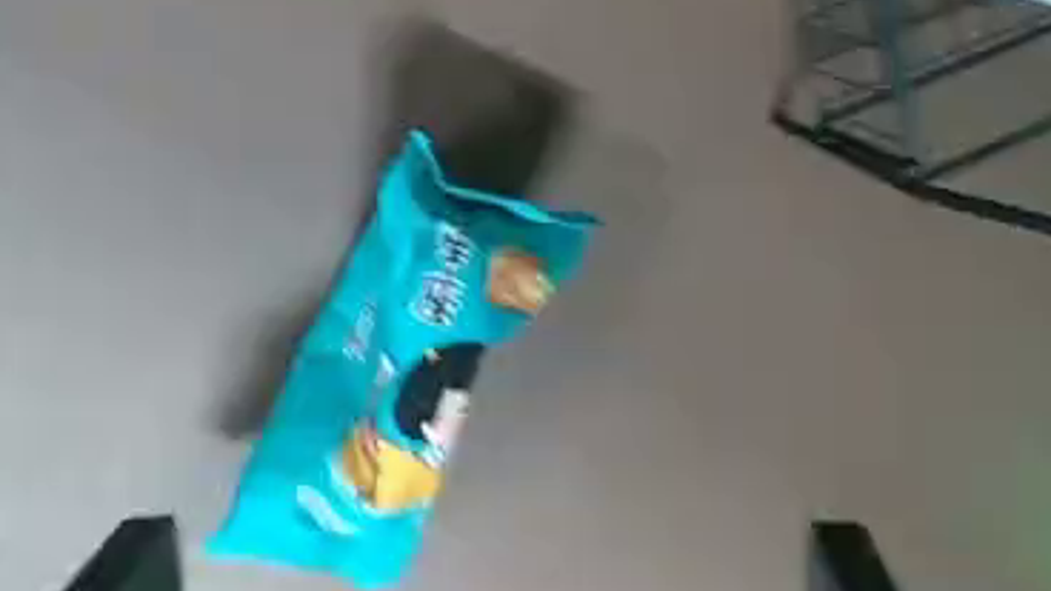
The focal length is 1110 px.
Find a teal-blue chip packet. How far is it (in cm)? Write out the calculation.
Pixel: (449, 272)
Edges: (309, 566), (494, 196)
Apparent size = sqrt((494 - 309)^2 + (566 - 196)^2) = 414 px
Actual size: about 10.5 cm
Depth = focal length * actual size / apparent size = 1110 * 10.5 / 414 = 28.2 cm
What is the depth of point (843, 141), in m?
0.321
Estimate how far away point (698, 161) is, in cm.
31.7
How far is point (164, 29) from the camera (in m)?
0.260
